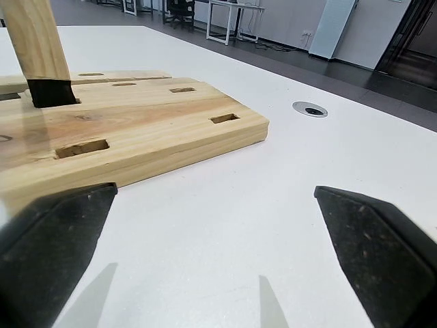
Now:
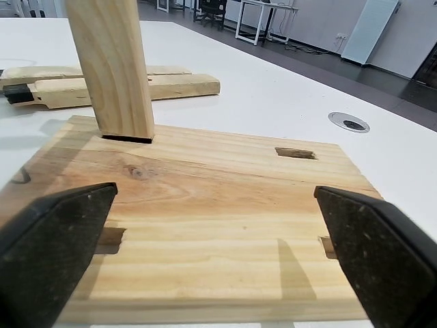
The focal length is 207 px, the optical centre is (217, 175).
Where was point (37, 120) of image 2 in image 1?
hidden
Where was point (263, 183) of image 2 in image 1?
moved
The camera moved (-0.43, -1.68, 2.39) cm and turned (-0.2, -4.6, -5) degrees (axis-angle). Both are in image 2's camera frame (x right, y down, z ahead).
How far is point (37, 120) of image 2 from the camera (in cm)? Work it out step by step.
In image 1: hidden, so can't triangulate
Depth ≈ 19.7 cm
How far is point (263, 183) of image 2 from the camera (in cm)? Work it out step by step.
In image 1: it moved, so can't triangulate
Depth ≈ 14.6 cm
